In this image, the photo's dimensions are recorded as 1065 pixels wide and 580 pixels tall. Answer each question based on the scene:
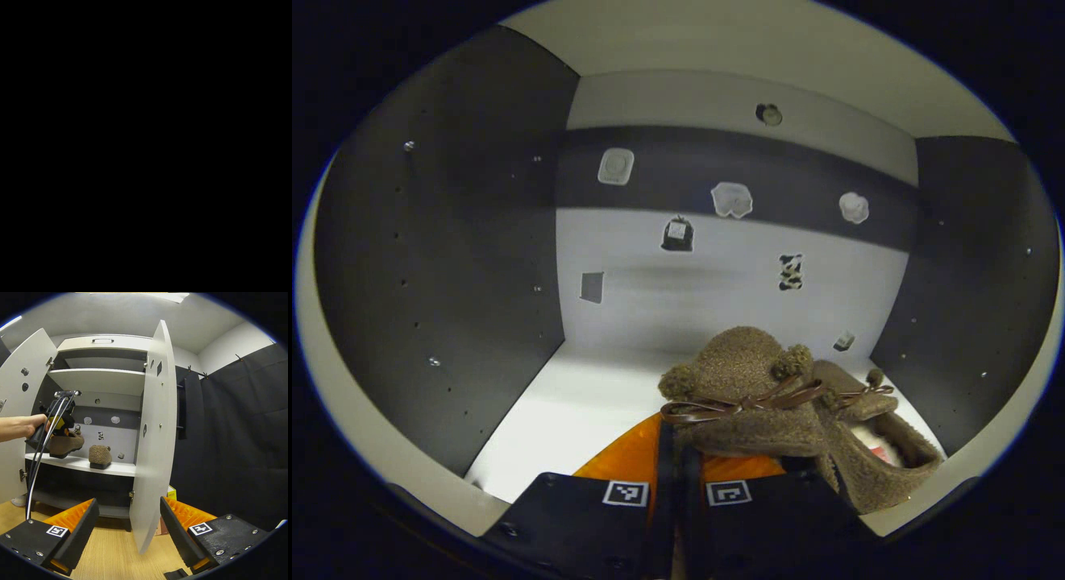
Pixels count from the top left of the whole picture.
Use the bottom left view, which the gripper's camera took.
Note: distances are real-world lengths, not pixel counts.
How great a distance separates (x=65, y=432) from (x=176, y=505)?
40.6 centimetres

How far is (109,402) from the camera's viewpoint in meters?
0.74

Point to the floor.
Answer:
[114, 548]

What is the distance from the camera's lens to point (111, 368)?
0.69m

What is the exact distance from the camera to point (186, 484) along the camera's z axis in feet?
3.14

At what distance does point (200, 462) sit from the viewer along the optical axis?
1009 millimetres

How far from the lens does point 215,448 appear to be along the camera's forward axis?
3.211 ft

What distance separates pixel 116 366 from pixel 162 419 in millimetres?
657

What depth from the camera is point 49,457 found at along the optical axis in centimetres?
43.5

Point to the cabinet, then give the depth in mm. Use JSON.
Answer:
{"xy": [101, 380], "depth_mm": 568}

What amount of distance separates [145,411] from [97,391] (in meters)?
0.48

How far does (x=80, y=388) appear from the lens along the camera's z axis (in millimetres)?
661

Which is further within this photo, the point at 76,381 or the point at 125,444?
the point at 125,444

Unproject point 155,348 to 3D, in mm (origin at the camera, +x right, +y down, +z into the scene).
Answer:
(52, -338, 343)

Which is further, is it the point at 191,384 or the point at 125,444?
the point at 191,384

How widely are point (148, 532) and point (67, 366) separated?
95.6 centimetres

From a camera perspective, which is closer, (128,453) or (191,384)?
(128,453)

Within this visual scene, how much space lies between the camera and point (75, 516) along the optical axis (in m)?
0.09

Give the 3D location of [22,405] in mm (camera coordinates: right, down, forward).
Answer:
(-462, -142, 314)
